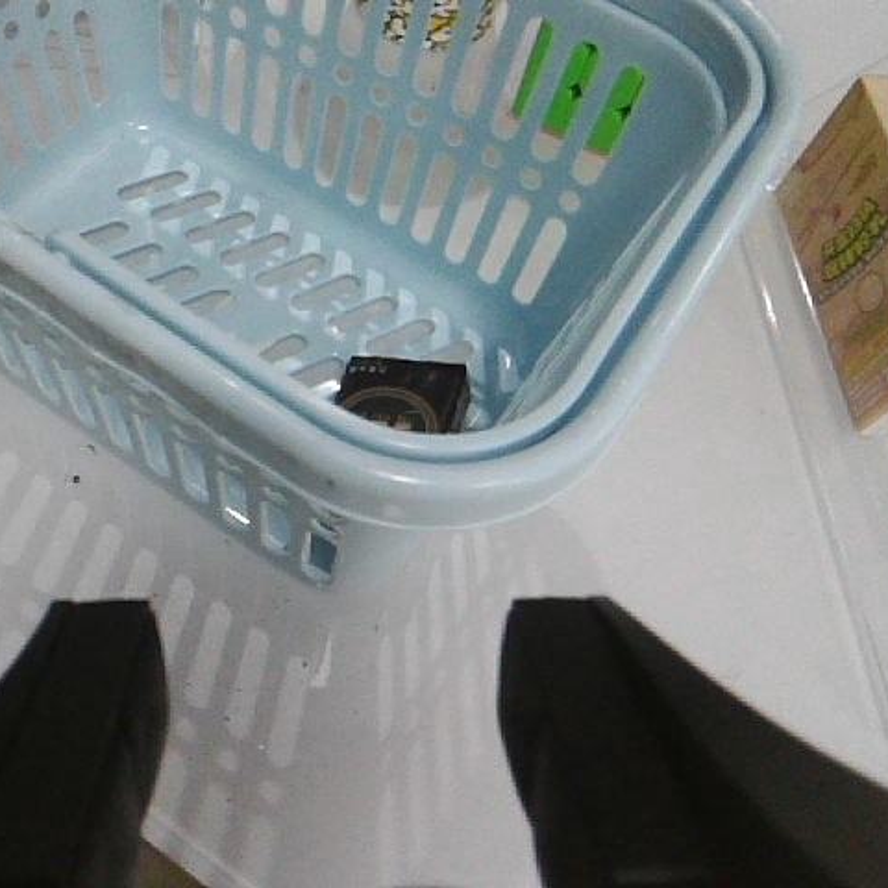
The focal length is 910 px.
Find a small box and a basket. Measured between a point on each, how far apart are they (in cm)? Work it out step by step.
Small box: pixel (844, 195), depth ≈ 44.9 cm
Basket: pixel (171, 208), depth ≈ 46.4 cm
Offset across the image ≈ 33.2 cm
Depth offset = 46.4 - 44.9 = 1.5 cm
Distance = √(offset across the image² + depth offset²) = √(33.2² + 1.5²) = 33.2 cm
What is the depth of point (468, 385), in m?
0.391
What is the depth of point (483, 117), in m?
0.370
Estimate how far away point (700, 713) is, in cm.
8.3
